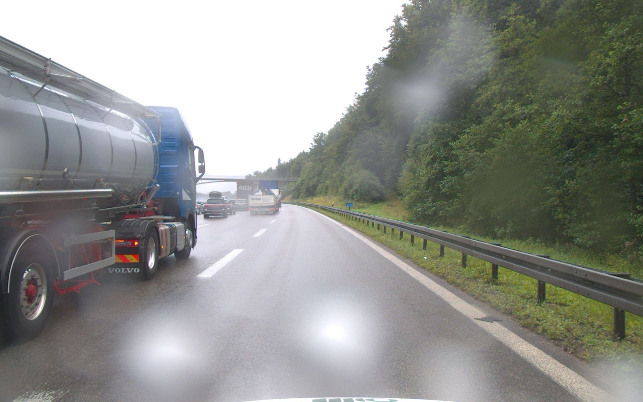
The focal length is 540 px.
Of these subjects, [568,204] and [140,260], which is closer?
[140,260]

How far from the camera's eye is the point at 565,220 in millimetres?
18418

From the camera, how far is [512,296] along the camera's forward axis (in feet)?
27.0

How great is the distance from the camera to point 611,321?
256 inches

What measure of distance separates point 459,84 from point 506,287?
2460cm

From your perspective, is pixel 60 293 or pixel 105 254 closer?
pixel 60 293

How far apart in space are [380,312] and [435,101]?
27.4 meters

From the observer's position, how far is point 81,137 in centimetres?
758

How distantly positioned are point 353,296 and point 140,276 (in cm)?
384

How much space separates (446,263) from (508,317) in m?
5.40

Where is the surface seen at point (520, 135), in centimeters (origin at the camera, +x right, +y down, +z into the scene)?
(779, -238, 2175)

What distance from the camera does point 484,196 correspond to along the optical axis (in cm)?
2449

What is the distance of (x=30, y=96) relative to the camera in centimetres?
698

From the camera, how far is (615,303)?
5437mm

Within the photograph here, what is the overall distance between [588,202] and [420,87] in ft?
150

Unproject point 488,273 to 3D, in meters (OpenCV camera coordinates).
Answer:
(3.18, 1.42, 10.61)

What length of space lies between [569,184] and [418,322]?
13651 mm

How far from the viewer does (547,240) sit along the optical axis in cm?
2187

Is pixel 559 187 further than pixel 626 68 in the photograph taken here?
Yes

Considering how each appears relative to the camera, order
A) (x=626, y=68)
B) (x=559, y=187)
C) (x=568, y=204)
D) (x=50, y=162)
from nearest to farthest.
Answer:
1. (x=50, y=162)
2. (x=626, y=68)
3. (x=568, y=204)
4. (x=559, y=187)

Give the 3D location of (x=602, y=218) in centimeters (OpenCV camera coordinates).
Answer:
(925, 68, 1810)

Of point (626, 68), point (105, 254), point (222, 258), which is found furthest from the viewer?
point (626, 68)

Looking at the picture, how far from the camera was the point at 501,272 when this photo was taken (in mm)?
11318
